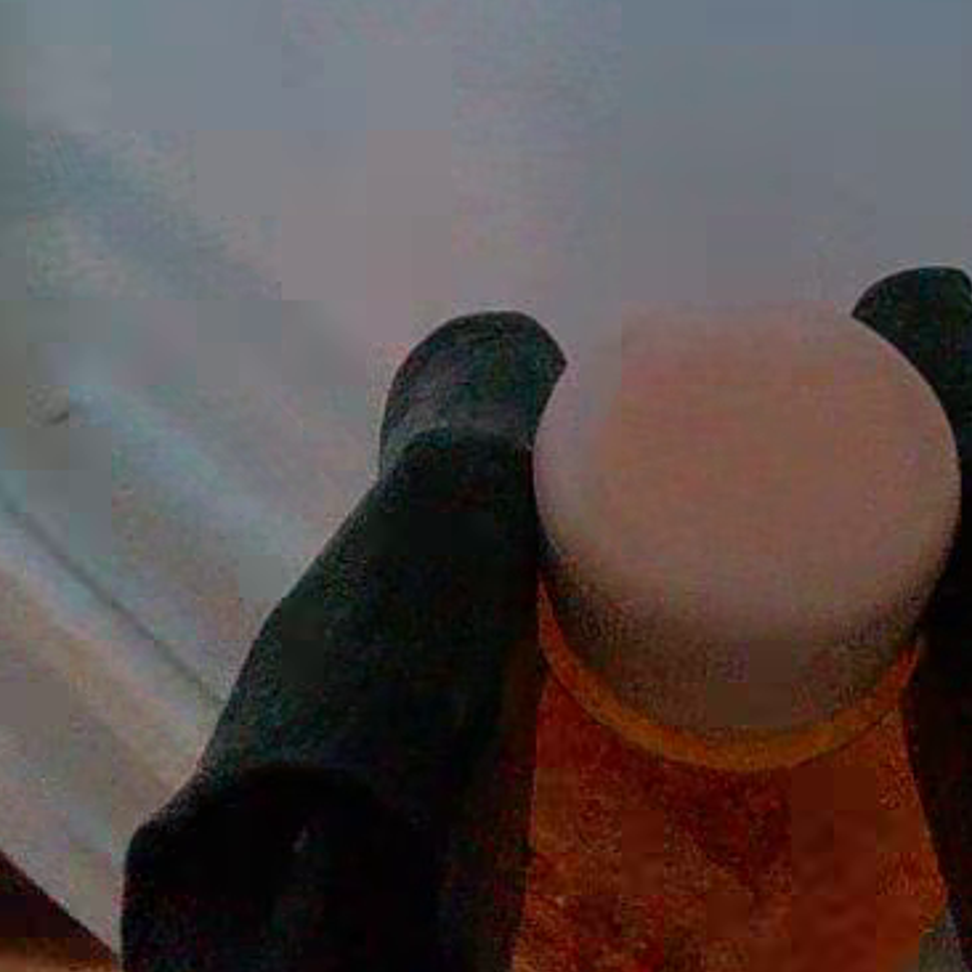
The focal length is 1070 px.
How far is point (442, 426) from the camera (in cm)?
7.6
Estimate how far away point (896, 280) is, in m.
0.101
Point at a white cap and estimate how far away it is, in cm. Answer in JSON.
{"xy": [747, 468], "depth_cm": 6.8}
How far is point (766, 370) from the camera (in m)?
0.072
